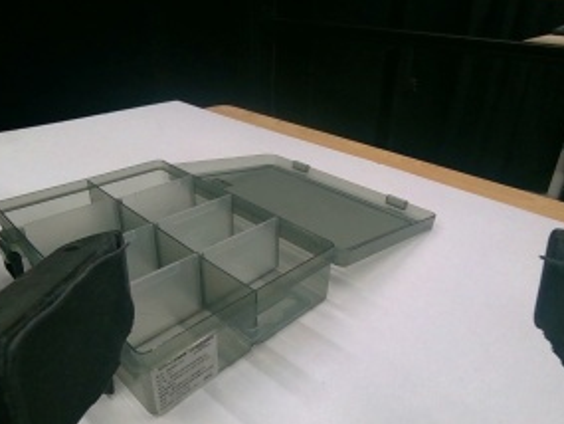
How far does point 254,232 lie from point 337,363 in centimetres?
9.4

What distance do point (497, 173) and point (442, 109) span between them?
1.211 feet

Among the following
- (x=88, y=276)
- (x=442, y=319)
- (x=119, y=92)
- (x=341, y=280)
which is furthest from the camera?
(x=119, y=92)

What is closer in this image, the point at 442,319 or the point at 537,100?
the point at 442,319

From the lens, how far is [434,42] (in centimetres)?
106.3

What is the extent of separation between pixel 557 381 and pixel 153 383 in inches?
7.97

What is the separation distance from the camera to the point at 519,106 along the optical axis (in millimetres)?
1672

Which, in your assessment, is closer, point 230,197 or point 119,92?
point 230,197

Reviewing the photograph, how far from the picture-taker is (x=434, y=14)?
152.8cm

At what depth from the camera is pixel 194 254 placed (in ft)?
0.79

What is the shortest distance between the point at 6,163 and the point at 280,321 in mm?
376

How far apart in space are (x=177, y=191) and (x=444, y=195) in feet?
0.85

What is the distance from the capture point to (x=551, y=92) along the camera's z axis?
1.64 metres

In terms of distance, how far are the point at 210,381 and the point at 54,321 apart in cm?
16.7

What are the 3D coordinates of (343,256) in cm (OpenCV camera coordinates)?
(4.1, 2.9, 28.1)

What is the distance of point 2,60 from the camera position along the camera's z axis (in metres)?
0.78

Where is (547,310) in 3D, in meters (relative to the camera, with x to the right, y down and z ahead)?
(0.054, 0.020, 0.086)

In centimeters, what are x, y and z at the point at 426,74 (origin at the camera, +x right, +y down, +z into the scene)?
(54.9, -52.2, 162.0)

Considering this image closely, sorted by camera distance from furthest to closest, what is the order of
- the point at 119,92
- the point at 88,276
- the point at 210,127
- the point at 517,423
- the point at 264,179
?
the point at 119,92 > the point at 210,127 > the point at 264,179 > the point at 517,423 > the point at 88,276

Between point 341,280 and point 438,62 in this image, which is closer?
point 341,280

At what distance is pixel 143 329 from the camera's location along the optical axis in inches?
9.17

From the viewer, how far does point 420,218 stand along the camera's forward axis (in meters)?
0.36

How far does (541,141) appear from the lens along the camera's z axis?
171.5 centimetres
